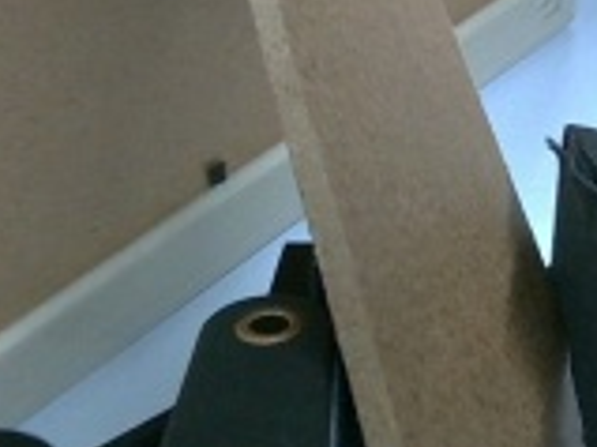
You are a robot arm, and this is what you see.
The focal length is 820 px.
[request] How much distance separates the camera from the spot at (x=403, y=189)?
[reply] 0.078 meters
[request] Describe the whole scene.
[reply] A long, flat brown piece runs from the top of the view to the bottom, close to dark parts at the lower middle and right edge. One of the dark parts has a brass-coloured ring around a hole. Behind them is a brown surface with a pale edge running diagonally, and a pale bluish area lies beyond it.
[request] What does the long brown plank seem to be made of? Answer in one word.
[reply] Fiberboard
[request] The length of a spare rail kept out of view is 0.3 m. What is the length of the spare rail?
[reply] The spare rail is 0.3 m long.
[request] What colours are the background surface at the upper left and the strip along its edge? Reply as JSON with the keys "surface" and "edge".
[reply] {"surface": "brown", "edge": "off-white"}
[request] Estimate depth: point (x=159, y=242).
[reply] 0.196 meters
